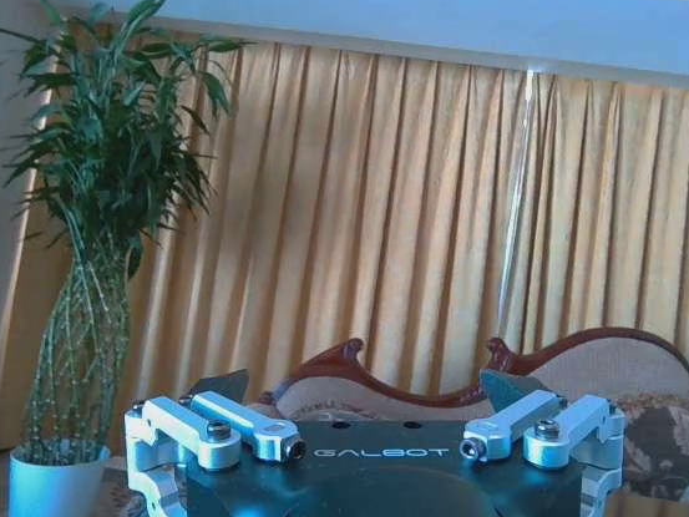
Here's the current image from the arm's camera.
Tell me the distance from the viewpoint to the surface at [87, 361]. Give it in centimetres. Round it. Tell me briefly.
Close to 185 cm.
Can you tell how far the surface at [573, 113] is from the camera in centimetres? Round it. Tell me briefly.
Maybe 258 cm.
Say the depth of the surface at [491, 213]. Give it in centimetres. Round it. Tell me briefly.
About 251 cm from the camera.
